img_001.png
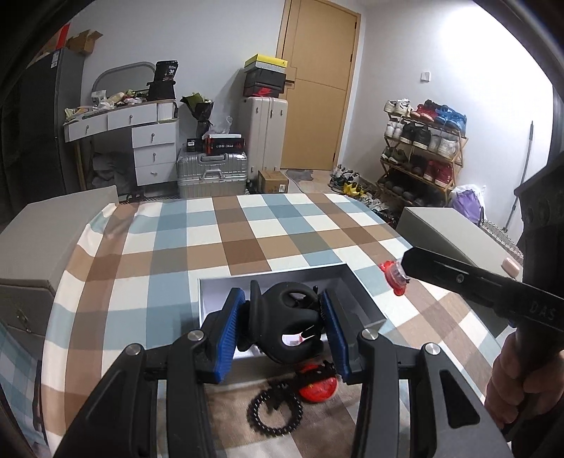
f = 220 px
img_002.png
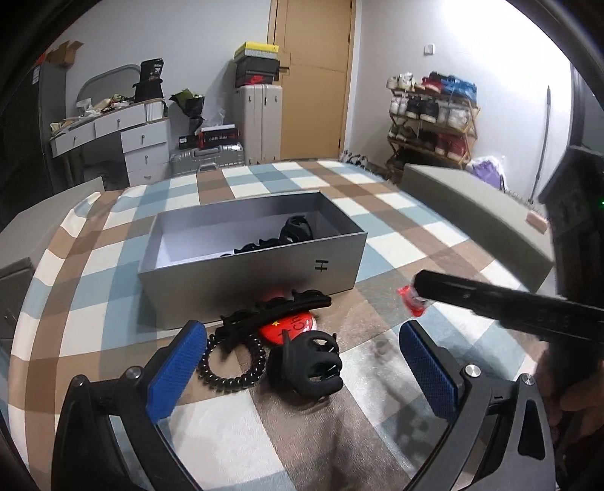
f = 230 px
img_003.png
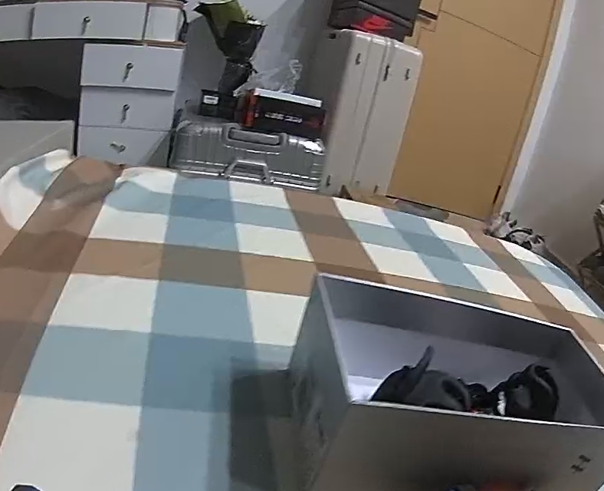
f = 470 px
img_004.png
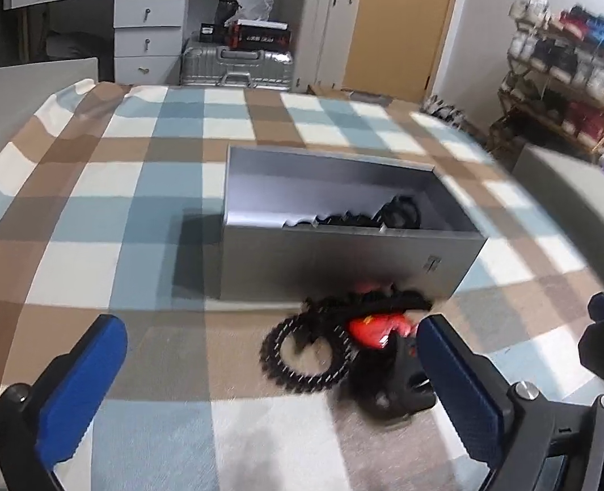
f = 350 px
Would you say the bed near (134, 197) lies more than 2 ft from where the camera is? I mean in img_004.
No

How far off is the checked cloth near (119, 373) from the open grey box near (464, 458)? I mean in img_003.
I get 0.6 ft.

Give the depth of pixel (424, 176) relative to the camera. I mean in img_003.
I'd estimate 7.9 ft.

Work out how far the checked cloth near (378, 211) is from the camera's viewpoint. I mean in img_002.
I'd say 1.2 ft.

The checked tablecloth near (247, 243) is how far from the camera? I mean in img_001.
Estimated at 1.3 ft.

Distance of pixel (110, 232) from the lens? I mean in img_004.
Its depth is about 0.8 ft.

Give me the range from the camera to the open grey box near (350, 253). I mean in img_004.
Roughly 0.7 ft.

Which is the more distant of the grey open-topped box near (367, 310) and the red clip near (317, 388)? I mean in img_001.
The grey open-topped box is further.

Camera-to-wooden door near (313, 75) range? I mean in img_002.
5.7 ft from the camera.

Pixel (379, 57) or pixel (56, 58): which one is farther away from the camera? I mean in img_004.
Pixel (379, 57) is further.

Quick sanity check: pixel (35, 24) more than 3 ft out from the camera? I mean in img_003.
Yes

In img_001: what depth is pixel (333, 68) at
About 5.7 ft.

